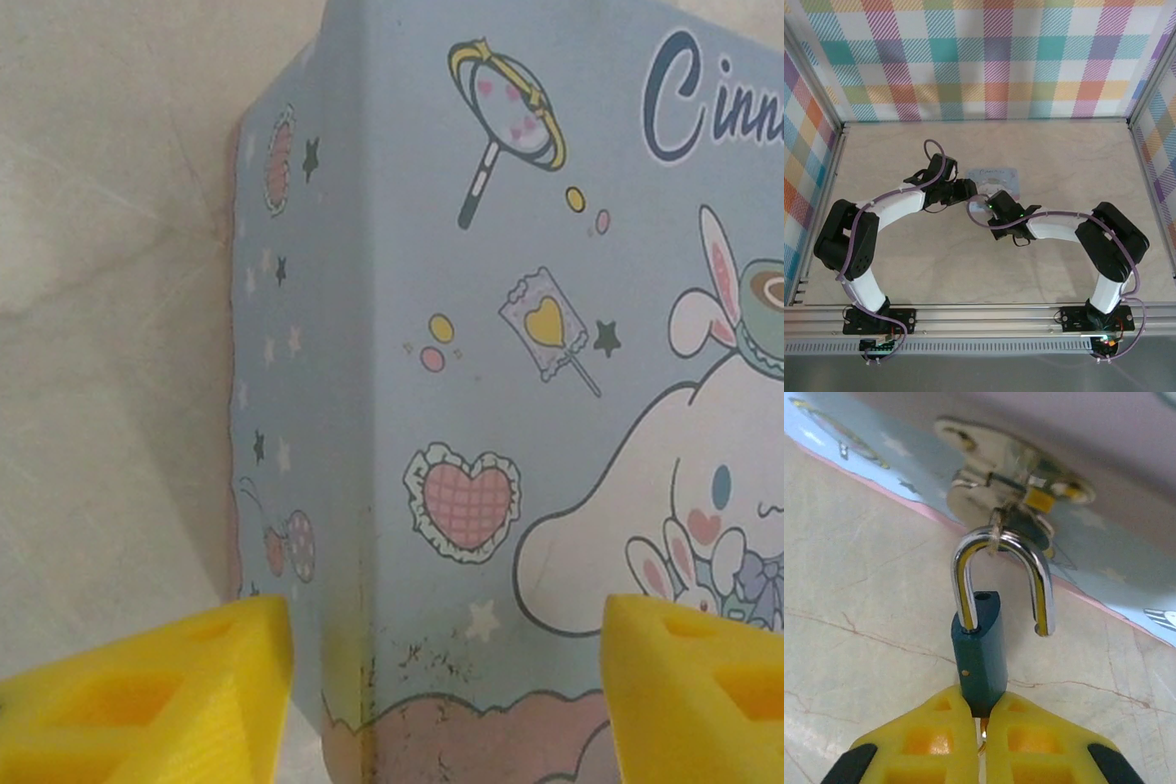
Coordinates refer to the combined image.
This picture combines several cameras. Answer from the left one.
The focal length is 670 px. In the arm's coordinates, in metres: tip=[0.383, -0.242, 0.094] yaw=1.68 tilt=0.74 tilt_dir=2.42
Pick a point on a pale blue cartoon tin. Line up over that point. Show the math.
Pale blue cartoon tin: at (587, 310)
Going straight down, the gripper lands at: (446, 630)
Offset right in the image ≈ 0.021 m
Offset up in the image ≈ 0.045 m
Image right, in the arm's axes = (cos(yaw), sin(yaw)) = (cos(1.68), sin(1.68)) = (-0.109, 0.994)
Image up, in the arm's axes = (-sin(yaw), cos(yaw)) = (-0.994, -0.109)
Move = offset right × image right + offset up × image up = 0.021 × (-0.109, 0.994) + 0.045 × (-0.994, -0.109) = (-0.047, 0.016) m
New position = tip + move = (0.383, -0.242) + (-0.047, 0.016) = (0.336, -0.226) m
Length of the move = √((-0.047)² + 0.016²) = 0.050 m
Lined up before the move (within 0.02 m)? 0.050 ≥ 0.02, so no
